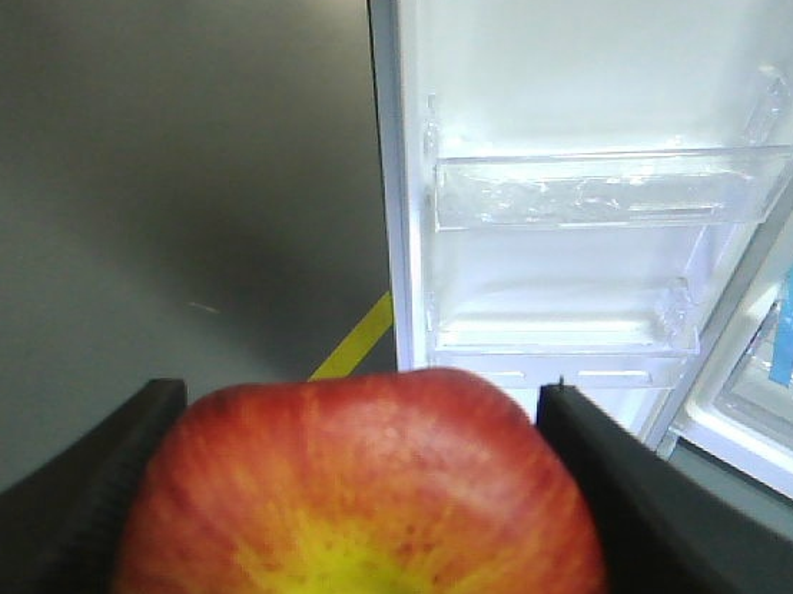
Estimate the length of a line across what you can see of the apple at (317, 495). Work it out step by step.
Physical size: about 5.7 cm
Opposite edges: (138, 495), (581, 495)
Size in pixels = 581 - 138 = 443 px
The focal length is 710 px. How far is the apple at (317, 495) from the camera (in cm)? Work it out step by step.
Distance from the camera = focal length * physical size / size in pixels = 710 * 5.7 / 443 = 9.1 cm
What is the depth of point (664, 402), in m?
0.96
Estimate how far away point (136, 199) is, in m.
1.64
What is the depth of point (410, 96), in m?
0.54
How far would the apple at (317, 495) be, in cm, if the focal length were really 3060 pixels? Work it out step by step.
Distance from the camera = focal length * physical size / size in pixels = 3060 * 5.7 / 443 = 39.4 cm
